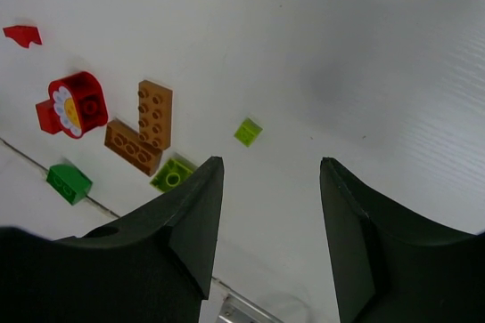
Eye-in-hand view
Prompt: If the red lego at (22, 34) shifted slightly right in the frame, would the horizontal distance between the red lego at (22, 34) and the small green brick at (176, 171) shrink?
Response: yes

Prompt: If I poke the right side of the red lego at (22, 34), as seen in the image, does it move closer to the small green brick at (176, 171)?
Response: no

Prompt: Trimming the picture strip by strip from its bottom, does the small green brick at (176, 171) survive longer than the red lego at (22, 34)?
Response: no

